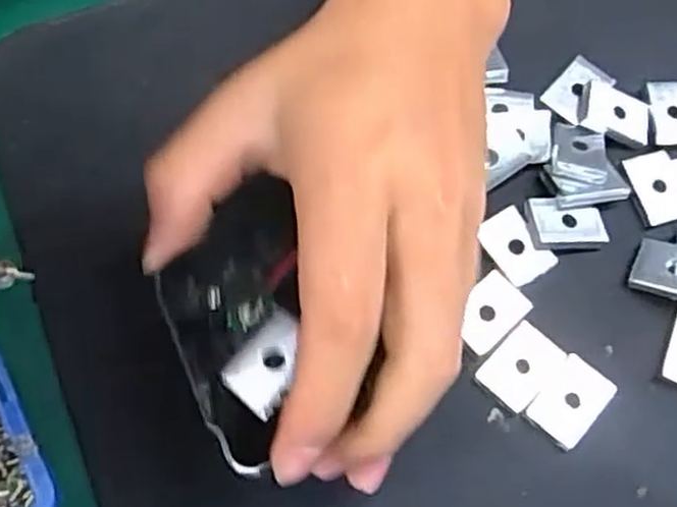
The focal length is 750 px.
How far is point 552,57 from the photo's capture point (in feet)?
1.017

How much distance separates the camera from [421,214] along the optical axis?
199 millimetres

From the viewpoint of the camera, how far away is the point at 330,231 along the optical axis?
0.188 m

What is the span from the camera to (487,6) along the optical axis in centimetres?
24.7

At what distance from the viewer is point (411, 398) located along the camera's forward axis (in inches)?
7.86

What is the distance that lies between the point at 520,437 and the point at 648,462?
4.3 cm

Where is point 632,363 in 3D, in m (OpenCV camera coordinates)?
(0.105, 0.040, 0.270)

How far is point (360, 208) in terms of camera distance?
19.0 cm

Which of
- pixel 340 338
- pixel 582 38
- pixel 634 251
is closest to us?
pixel 340 338

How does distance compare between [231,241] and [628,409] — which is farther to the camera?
[628,409]

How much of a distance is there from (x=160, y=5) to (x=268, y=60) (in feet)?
0.376

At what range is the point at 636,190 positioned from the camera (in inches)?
11.57

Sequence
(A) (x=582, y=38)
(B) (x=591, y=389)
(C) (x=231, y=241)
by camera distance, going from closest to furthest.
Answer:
(C) (x=231, y=241), (B) (x=591, y=389), (A) (x=582, y=38)

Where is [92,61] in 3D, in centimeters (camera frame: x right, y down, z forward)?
(-10.1, -7.9, 30.9)

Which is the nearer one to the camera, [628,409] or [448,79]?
[448,79]

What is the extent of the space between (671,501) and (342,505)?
4.35 inches

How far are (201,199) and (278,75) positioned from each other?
0.141 feet

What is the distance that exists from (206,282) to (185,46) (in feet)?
0.402

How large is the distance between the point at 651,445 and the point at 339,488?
10.8 centimetres

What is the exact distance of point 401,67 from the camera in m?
0.217

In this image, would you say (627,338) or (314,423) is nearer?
(314,423)

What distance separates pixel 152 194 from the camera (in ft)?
0.738

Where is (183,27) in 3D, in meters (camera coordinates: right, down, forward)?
(-0.065, -0.094, 0.313)
